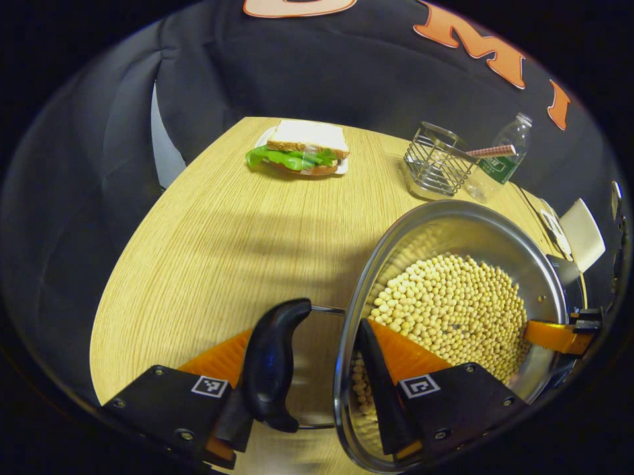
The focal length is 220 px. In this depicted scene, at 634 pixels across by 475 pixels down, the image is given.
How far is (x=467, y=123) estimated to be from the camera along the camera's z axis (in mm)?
353

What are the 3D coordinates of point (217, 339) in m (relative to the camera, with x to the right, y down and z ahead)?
(-0.087, 0.103, 0.152)

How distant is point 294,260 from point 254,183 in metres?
0.147

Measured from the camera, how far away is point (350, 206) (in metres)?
0.273

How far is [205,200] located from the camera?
0.827 ft

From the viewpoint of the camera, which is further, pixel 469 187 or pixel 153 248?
pixel 469 187

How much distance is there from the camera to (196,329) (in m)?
0.154

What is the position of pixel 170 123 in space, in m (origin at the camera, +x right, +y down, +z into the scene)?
(-0.408, -0.370, 0.406)

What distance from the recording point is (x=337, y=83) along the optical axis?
1.132ft

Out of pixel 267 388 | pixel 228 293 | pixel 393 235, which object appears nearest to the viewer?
pixel 267 388

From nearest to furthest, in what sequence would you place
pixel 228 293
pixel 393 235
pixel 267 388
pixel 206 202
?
pixel 267 388, pixel 393 235, pixel 228 293, pixel 206 202

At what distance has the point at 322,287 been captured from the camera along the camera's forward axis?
0.198 meters

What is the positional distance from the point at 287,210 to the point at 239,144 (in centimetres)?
22.2

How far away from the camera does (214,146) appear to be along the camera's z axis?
1.135 ft

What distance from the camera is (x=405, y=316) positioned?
0.477 feet

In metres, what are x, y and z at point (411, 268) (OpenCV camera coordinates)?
(0.083, 0.030, 0.170)

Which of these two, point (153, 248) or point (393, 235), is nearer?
point (393, 235)

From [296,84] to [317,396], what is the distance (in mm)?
594

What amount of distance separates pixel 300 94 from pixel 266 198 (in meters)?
0.341

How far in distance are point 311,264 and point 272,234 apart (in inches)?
2.31

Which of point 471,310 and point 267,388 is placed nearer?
point 267,388

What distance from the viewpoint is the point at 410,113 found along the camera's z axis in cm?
38.0

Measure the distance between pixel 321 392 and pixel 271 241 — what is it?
0.178 m
